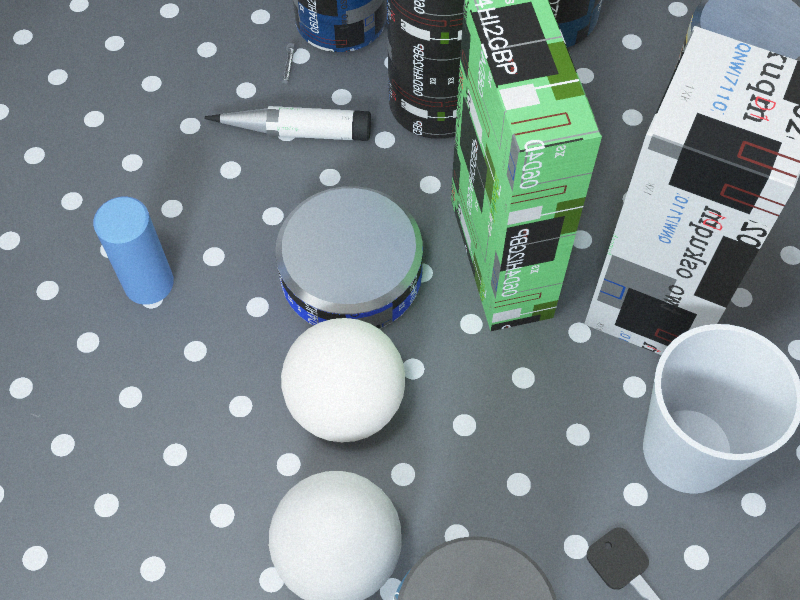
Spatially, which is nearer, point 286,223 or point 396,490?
point 396,490

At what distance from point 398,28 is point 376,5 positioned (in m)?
0.093

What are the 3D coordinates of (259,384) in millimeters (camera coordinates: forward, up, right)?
(625, -48, -80)

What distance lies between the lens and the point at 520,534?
585mm

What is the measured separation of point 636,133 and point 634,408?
19.1 centimetres

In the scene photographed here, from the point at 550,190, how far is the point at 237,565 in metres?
0.255

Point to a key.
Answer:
[620, 562]

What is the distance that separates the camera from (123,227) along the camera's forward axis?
58.8 cm

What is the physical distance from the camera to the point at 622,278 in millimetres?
581

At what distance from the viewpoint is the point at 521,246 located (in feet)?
1.825

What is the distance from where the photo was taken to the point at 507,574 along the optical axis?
1.451 feet

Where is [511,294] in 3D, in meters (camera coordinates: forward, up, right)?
(0.603, 0.003, 0.061)

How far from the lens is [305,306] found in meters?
0.620

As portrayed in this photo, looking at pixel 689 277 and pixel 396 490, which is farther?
pixel 396 490

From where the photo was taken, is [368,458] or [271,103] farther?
[271,103]

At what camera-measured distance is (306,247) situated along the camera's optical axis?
62.7 centimetres

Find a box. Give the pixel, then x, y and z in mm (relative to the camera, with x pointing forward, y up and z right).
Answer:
(701, 191), at (492, 49, 135)

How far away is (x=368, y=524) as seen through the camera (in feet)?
1.721

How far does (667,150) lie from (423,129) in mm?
239
